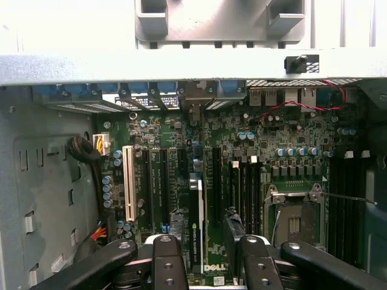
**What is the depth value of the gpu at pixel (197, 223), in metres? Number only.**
0.214

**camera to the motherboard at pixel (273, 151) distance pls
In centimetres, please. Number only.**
28.5

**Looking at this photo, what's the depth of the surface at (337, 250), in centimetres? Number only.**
29.5

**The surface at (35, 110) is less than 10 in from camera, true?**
yes

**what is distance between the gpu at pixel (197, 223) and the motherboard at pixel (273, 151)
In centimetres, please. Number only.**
13.3

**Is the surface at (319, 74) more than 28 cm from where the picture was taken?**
no

